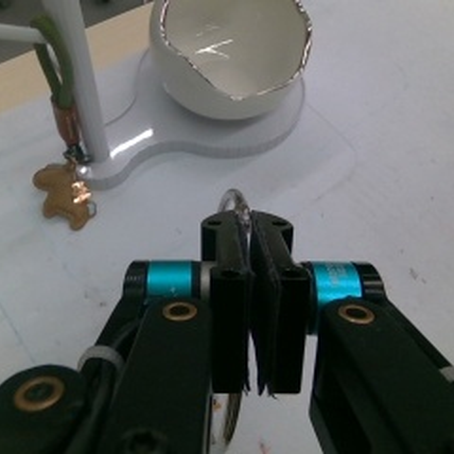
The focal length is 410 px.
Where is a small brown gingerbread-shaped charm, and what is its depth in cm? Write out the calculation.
Position in the image: (69, 203)
Opposite edges: (47, 165), (79, 228)
Span in pixels = √((79 - 47)² + (228 - 165)²) = 71 px
Real span ≈ 5.7 cm
Depth = focal length × real span / span in pixels = 410 × 5.7 / 71 = 32.9 cm
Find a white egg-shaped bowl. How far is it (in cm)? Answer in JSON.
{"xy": [227, 44], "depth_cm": 38.5}
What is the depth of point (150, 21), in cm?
31.9
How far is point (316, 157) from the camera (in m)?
0.389
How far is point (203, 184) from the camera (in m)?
0.365
